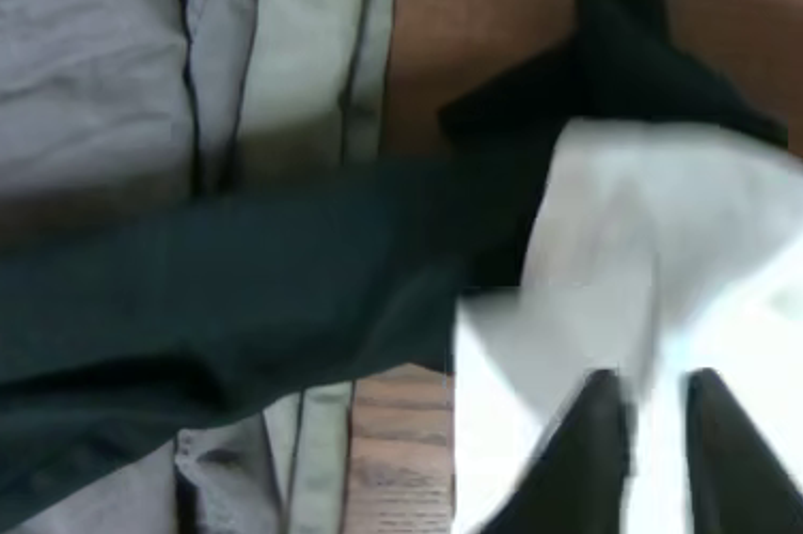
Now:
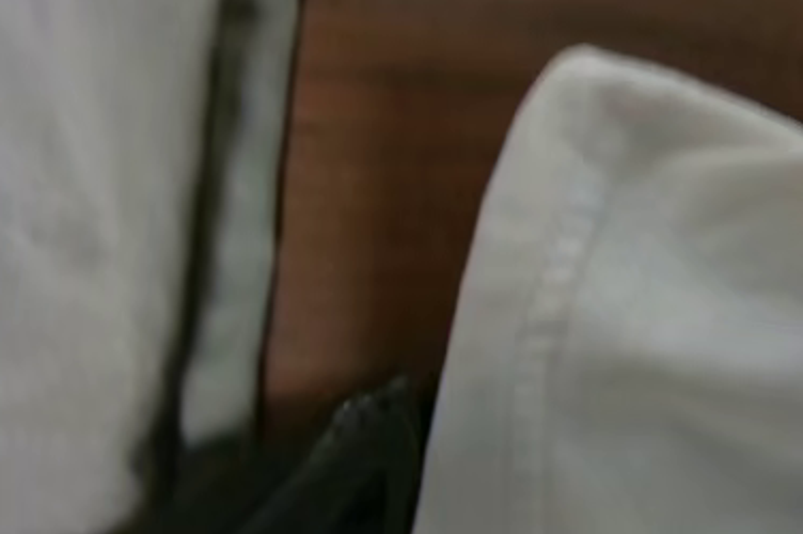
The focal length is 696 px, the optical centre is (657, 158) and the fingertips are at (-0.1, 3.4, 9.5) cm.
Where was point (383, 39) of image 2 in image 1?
out of view
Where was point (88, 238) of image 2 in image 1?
out of view
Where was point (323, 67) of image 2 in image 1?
out of view
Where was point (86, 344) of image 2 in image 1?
[319, 41]
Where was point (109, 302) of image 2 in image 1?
[328, 23]
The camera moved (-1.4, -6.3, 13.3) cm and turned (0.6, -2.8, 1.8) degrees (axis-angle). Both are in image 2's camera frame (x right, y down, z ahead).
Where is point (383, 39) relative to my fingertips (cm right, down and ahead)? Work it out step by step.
Same point in image 1: out of view, so can't triangulate
Depth ~ 14.3 cm
Right of the camera = (x - centre x) * depth / focal length = (383 - 657) * 14.3 / 696 = -5.6 cm
Down from the camera = (y - centre y) * depth / focal length = (39 - 158) * 14.3 / 696 = -2.4 cm
Offset = (right, down, depth) - fingertips = (-5.6, -2.4, 14.3) - (-0.1, 3.4, 9.5) = (-5.5, -5.8, 4.8) cm
Between the fingers? no
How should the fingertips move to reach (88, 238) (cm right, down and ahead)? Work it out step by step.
Same point in image 1: out of view, so can't triangulate
Depth ~ 11.3 cm
Right of the camera ~ -9.4 cm
Down from the camera ~ 1.3 cm
Offset = (right, down, depth) - fingertips = (-9.4, 1.3, 11.3) - (-0.1, 3.4, 9.5) = (-9.3, -2.1, 1.8) cm
Between the fingers? no
